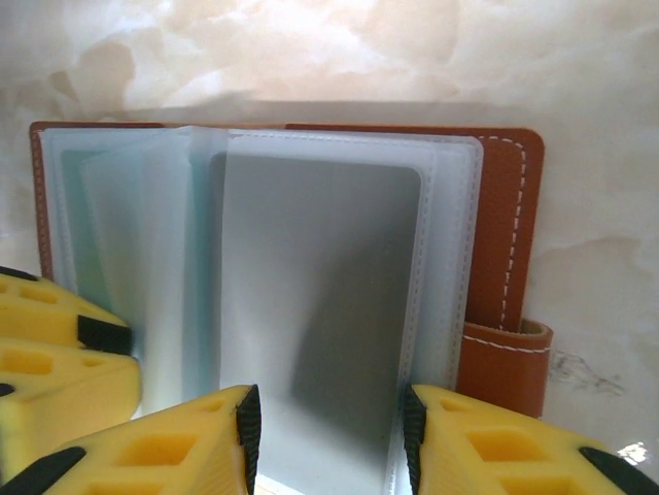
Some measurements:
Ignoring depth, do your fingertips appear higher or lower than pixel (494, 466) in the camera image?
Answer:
higher
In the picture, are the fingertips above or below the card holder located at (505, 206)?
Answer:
below
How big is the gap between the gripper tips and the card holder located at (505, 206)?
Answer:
2.3in
